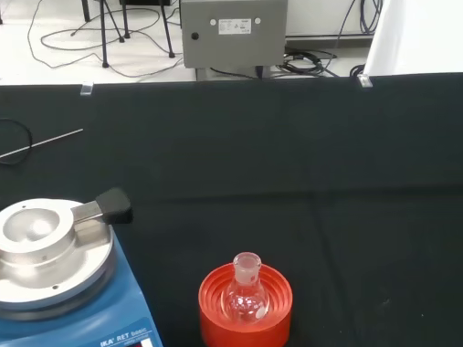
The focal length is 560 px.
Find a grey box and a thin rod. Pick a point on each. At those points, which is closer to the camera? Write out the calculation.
Grey box: pixel (233, 28), depth ≈ 233.3 cm
Thin rod: pixel (12, 152), depth ≈ 82.7 cm
Depths: 82.7 < 233.3
Answer: thin rod
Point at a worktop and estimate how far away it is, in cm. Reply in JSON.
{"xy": [396, 226], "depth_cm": 71.5}
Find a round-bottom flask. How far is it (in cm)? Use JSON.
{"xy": [244, 291], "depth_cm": 54.4}
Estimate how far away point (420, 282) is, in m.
0.64
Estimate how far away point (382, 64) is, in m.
1.76
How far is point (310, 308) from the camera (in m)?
0.61
